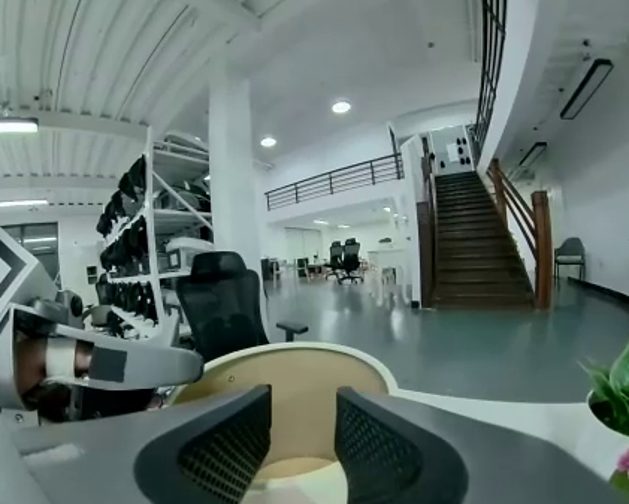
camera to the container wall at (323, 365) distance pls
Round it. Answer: 22 centimetres
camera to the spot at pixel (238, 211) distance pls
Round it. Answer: 148 centimetres
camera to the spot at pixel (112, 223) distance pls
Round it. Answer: 179 centimetres
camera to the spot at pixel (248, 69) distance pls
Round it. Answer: 158 centimetres
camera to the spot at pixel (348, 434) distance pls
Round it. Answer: 8 centimetres
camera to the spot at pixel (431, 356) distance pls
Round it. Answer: 145 centimetres
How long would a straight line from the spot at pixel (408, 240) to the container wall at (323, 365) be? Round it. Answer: 277 centimetres
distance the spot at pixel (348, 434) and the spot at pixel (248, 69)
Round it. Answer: 225 centimetres
